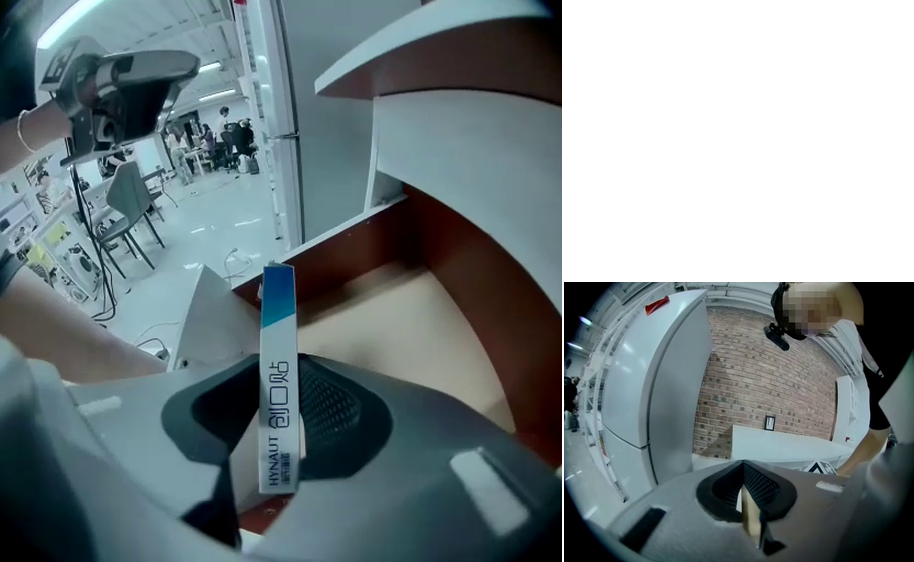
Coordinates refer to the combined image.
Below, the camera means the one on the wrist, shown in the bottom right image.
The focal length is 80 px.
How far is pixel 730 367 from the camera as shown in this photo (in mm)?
756

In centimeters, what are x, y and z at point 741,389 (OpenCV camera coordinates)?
(-0.3, -32.4, 79.7)

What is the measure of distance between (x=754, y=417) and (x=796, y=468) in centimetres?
60.0

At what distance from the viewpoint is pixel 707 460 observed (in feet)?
2.620

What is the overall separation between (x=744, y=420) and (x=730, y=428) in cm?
16.3

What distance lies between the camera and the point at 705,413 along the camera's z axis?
2.525 ft

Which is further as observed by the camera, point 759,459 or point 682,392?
point 682,392

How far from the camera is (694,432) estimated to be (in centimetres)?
76.8

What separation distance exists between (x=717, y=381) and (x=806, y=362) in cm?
127.7

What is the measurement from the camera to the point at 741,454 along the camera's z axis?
246 mm

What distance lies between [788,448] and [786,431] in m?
0.621

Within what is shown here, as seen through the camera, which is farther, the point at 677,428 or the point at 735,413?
the point at 735,413

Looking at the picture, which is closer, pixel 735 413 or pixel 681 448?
pixel 681 448

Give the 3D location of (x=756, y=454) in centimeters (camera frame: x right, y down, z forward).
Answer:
(5.0, 11.4, 27.0)

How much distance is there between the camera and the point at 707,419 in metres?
0.779

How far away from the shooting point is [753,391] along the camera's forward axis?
2.672ft

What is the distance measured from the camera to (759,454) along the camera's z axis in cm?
27.2
